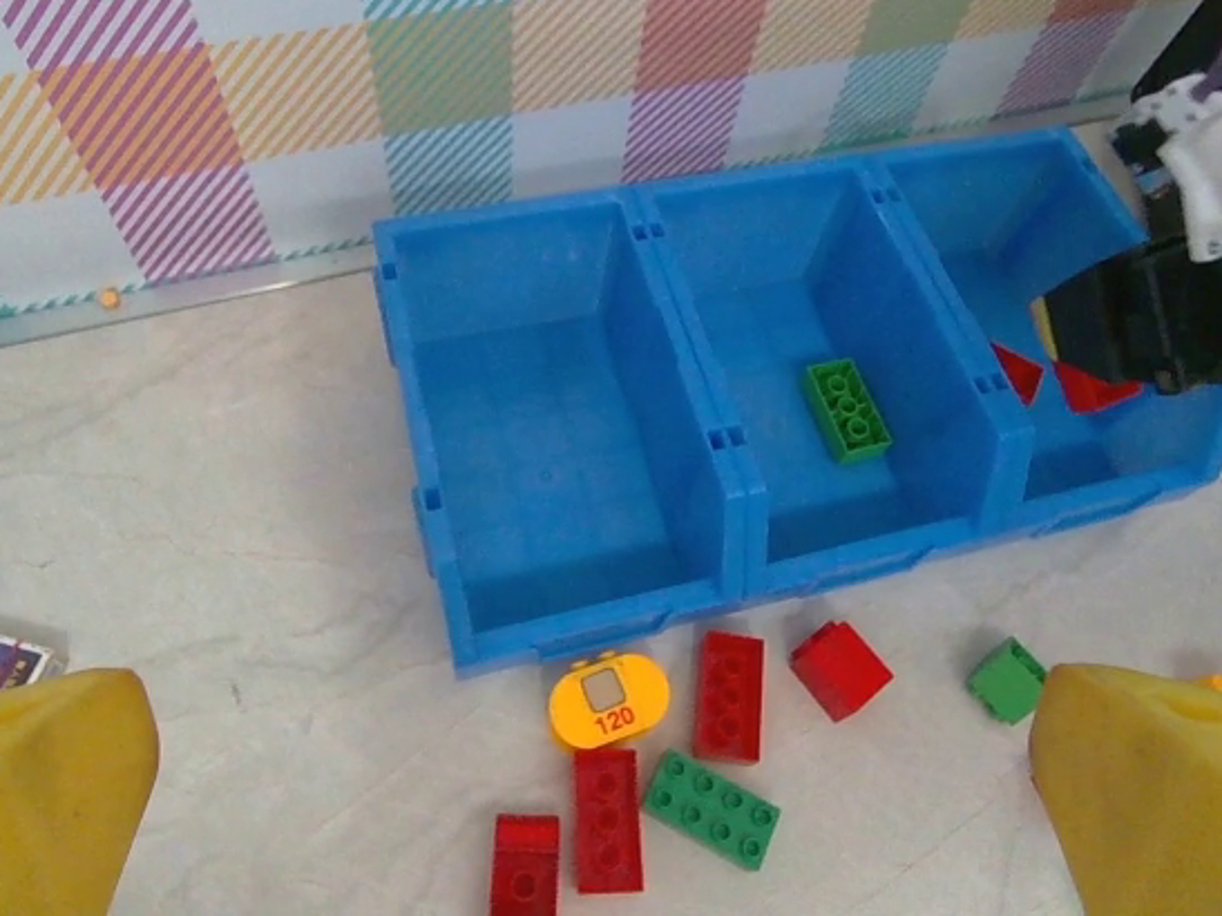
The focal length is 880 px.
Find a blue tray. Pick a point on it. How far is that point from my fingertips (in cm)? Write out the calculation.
Where the fingertips would meet: at (591, 714), depth ≈ 9.3 cm
Blue tray: at (628, 474), depth ≈ 54.7 cm
Ahead = object depth - fingertip depth = 54.7 - 9.3 = 45.4 cm
Right of the fingertips ≈ 2.7 cm
Down from the fingertips ≈ 2.2 cm
Distance = √(ahead² + right² + down²) = √(45.4² + 2.7² + 2.2²) = 45.5 cm
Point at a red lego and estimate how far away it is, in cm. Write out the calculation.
Position in the image: (733, 660)
Edges: (725, 759), (735, 635)
Apparent span = √((735 - 725)² + (759 - 635)²) = 124 px
True span ≈ 6.4 cm
Depth = focal length · true span / apparent span = 880 · 6.4 / 124 = 45.4 cm
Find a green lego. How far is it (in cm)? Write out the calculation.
Position in the image: (718, 814)
Edges: (652, 777), (768, 841)
Apparent span = √((768 - 652)² + (841 - 777)²) = 132 px
True span ≈ 6.4 cm
Depth = focal length · true span / apparent span = 880 · 6.4 / 132 = 42.7 cm
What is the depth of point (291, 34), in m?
0.49
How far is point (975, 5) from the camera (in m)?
0.65
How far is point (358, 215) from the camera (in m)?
0.62
